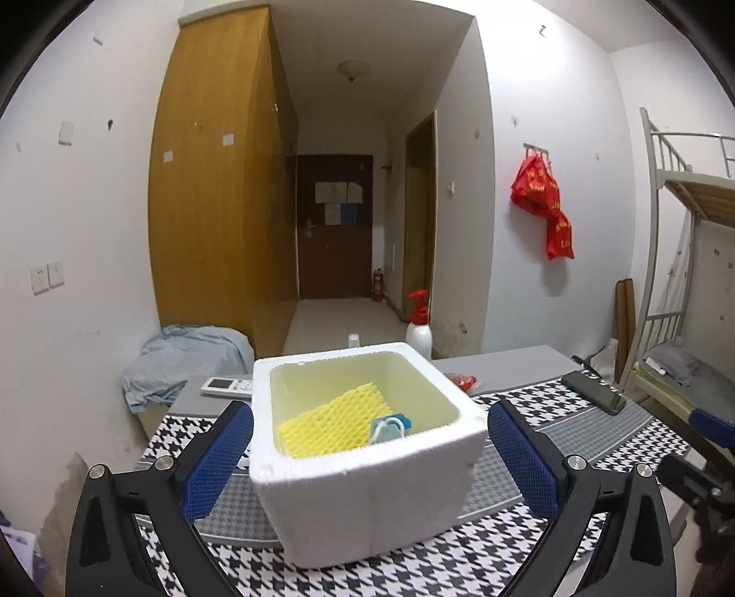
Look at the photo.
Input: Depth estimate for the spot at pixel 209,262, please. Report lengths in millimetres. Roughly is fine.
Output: ~1261 mm
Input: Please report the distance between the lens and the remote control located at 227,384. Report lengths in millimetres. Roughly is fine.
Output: ~494 mm
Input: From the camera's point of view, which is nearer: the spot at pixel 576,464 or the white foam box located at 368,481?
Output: the spot at pixel 576,464
